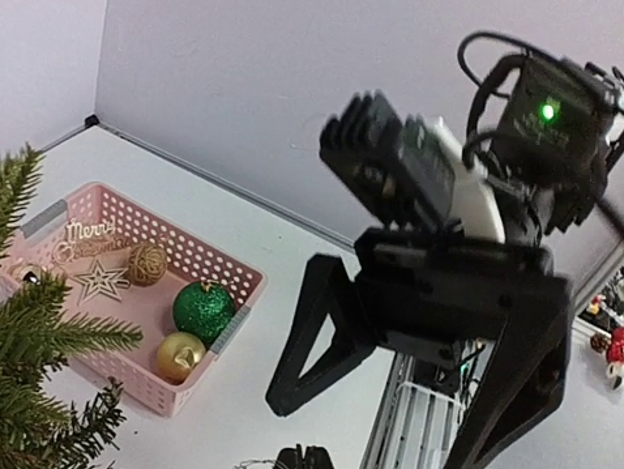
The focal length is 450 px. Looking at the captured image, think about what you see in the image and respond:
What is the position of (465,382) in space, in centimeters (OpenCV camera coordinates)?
(23.0, 22.0, 61.5)

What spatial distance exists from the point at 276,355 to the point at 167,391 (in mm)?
190

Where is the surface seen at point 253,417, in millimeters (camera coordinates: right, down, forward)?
(-68, 214, 488)

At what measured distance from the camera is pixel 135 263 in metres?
0.554

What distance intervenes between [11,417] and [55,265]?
45.5cm

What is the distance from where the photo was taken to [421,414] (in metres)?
0.552

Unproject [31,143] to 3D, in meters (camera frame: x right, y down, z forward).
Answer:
(-0.526, -0.173, 0.711)

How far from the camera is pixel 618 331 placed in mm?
782

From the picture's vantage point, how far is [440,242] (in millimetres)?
202

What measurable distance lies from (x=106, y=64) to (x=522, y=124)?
83.3cm

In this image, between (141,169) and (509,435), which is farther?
(141,169)

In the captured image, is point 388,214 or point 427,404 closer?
point 388,214

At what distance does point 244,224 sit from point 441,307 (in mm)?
572

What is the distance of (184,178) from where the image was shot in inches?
31.12

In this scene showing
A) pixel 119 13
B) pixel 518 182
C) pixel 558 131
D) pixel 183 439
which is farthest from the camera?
pixel 119 13

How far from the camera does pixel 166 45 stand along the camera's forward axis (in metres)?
0.731

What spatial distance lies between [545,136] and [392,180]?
0.095 meters

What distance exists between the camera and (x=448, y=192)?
0.172 meters

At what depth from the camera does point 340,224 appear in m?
0.829

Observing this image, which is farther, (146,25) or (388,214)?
(146,25)

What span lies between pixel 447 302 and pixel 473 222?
40mm

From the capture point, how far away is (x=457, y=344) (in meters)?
0.208

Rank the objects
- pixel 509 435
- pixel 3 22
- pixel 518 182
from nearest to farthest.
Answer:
pixel 509 435
pixel 518 182
pixel 3 22
